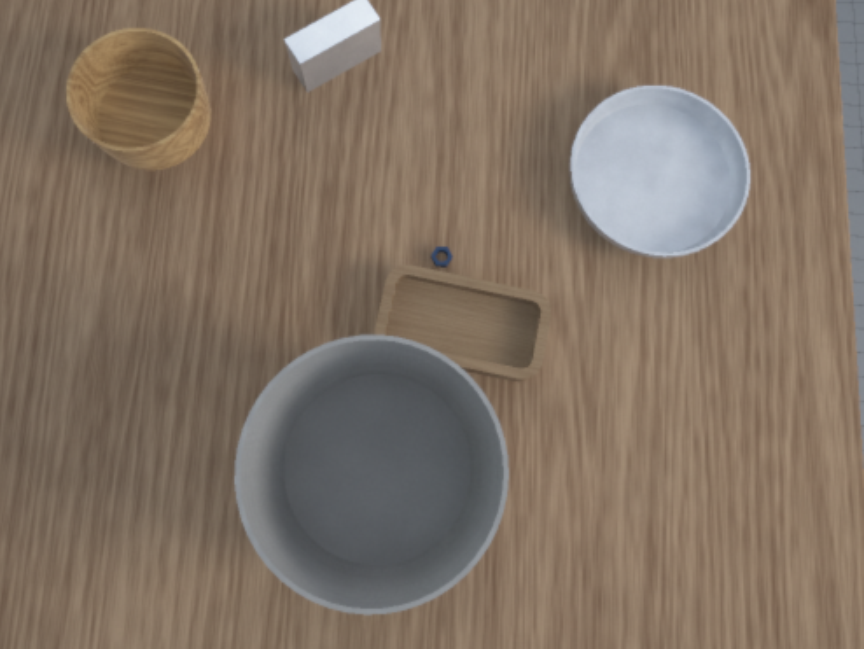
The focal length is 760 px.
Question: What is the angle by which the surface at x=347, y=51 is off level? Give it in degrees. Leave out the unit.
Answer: 90

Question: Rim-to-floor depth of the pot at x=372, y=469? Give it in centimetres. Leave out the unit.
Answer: 10.4

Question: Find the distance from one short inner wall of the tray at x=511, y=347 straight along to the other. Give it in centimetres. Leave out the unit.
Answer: 9.8

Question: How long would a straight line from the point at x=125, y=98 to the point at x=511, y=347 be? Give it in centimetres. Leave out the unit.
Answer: 32.4

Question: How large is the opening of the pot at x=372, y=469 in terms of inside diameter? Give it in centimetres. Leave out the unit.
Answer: 13.4

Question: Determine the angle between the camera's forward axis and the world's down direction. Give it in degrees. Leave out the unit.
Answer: 10

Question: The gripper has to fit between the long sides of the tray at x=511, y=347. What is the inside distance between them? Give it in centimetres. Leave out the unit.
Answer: 4.6

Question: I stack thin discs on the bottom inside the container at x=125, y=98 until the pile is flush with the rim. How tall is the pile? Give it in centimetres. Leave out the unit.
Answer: 4.0

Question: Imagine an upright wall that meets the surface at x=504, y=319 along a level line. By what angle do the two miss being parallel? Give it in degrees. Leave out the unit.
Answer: 90

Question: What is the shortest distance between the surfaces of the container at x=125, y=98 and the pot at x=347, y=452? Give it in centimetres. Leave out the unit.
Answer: 18.1

